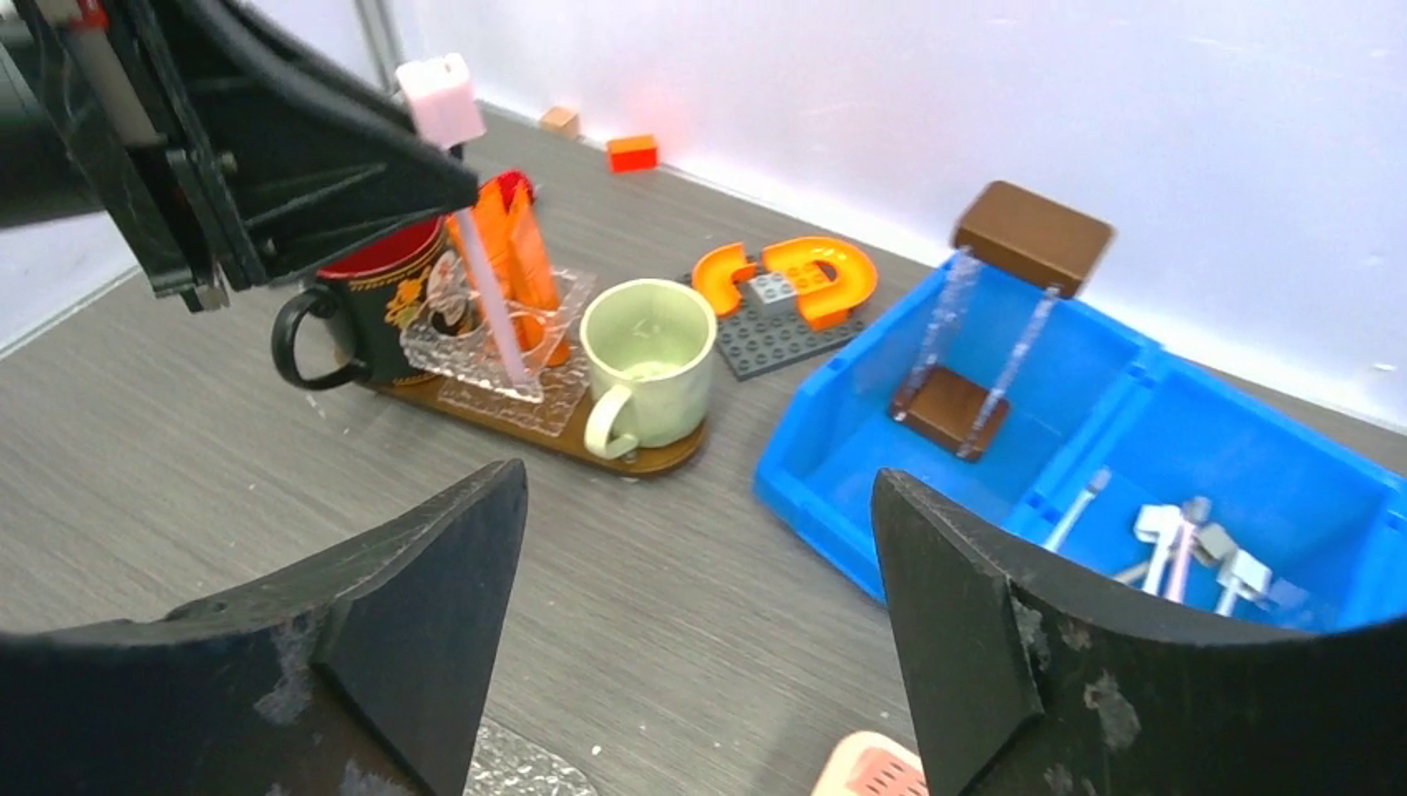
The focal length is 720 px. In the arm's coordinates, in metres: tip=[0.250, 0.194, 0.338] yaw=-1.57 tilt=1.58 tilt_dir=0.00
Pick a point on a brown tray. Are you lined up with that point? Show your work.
Brown tray: at (548, 440)
Spot straight below the gripper: below the image
Offset right in the image ≈ -0.107 m
Offset up in the image ≈ 0.227 m
Image right, in the arm's axes = (cos(yaw), sin(yaw)) = (cos(-1.57), sin(-1.57)) = (0.001, -1.000)
Image up, in the arm's axes = (-sin(yaw), cos(yaw)) = (1.000, 0.001)
Move = offset right · image right + offset up · image up = -0.107 · (0.001, -1.000) + 0.227 · (1.000, 0.001) = (0.227, 0.107) m
New position = tip + move = (0.250, 0.194) + (0.227, 0.107) = (0.477, 0.301) m
Length of the move = √(0.227² + 0.107²) = 0.251 m
Lined up (within 0.02 m)? 0.251 ≥ 0.02, so no
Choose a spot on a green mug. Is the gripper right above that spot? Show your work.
Green mug: at (647, 357)
Spot straight below the gripper: below the image
Offset right in the image ≈ -0.038 m
Offset up in the image ≈ 0.292 m
Image right, in the arm's axes = (cos(yaw), sin(yaw)) = (cos(-1.57), sin(-1.57)) = (0.001, -1.000)
Image up, in the arm's axes = (-sin(yaw), cos(yaw)) = (1.000, 0.001)
Move = offset right · image right + offset up · image up = -0.038 · (0.001, -1.000) + 0.292 · (1.000, 0.001) = (0.292, 0.038) m
New position = tip + move = (0.250, 0.194) + (0.292, 0.038) = (0.542, 0.232) m
Length of the move = √(0.292² + 0.038²) = 0.294 m
Lined up (within 0.02 m)? 0.294 ≥ 0.02, so no
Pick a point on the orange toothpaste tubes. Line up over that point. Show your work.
Orange toothpaste tubes: at (518, 249)
Spot straight below the gripper: below the image
Offset right in the image ≈ -0.113 m
Offset up in the image ≈ 0.275 m
Image right, in the arm's axes = (cos(yaw), sin(yaw)) = (cos(-1.57), sin(-1.57)) = (0.001, -1.000)
Image up, in the arm's axes = (-sin(yaw), cos(yaw)) = (1.000, 0.001)
Move = offset right · image right + offset up · image up = -0.113 · (0.001, -1.000) + 0.275 · (1.000, 0.001) = (0.275, 0.113) m
New position = tip + move = (0.250, 0.194) + (0.275, 0.113) = (0.525, 0.307) m
Length of the move = √(0.275² + 0.113²) = 0.297 m
Lined up before the move (within 0.02 m)? 0.297 ≥ 0.02, so no
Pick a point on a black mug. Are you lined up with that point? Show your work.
Black mug: at (357, 315)
Spot straight below the gripper: below the image
Offset right in the image ≈ -0.229 m
Offset up in the image ≈ 0.267 m
Image right, in the arm's axes = (cos(yaw), sin(yaw)) = (cos(-1.57), sin(-1.57)) = (0.001, -1.000)
Image up, in the arm's axes = (-sin(yaw), cos(yaw)) = (1.000, 0.001)
Move = offset right · image right + offset up · image up = -0.229 · (0.001, -1.000) + 0.267 · (1.000, 0.001) = (0.267, 0.229) m
New position = tip + move = (0.250, 0.194) + (0.267, 0.229) = (0.517, 0.423) m
Length of the move = √(0.267² + 0.229²) = 0.352 m
Lined up (within 0.02 m)? 0.352 ≥ 0.02, so no
